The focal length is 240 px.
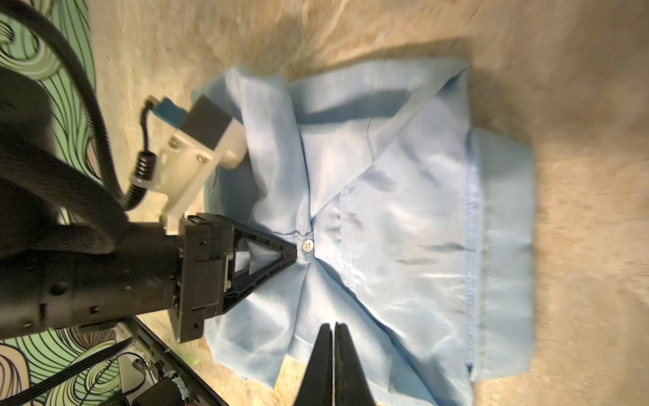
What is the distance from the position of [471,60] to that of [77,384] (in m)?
0.950

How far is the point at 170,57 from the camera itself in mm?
323

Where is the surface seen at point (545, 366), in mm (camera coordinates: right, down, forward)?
(145, 101, 153)

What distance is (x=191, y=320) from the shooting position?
5.82 inches

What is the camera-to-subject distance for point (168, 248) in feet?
0.505

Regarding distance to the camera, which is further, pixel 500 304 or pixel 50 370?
pixel 50 370

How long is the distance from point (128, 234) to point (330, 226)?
0.447 feet

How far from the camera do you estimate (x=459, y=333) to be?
0.168 metres

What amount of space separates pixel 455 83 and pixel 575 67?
0.193ft

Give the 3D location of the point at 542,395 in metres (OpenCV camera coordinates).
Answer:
(0.147, 0.122, 0.157)

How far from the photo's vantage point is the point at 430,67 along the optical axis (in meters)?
0.157

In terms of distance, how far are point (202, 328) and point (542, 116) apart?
0.238 meters

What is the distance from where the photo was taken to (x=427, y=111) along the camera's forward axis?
15.7 cm

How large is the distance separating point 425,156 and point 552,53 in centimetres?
8.4

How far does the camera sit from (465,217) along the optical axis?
153 millimetres

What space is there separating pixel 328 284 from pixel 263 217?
0.266 feet

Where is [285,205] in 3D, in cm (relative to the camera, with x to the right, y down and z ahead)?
(-3.1, 0.2, 19.5)

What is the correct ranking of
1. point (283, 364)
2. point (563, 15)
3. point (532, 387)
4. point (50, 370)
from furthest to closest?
1. point (50, 370)
2. point (283, 364)
3. point (532, 387)
4. point (563, 15)

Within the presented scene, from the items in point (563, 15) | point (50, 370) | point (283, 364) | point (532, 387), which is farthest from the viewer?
point (50, 370)

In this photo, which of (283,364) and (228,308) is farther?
(283,364)

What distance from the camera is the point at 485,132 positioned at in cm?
14.8

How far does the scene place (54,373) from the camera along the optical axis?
0.552 meters

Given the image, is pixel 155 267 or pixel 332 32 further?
pixel 332 32
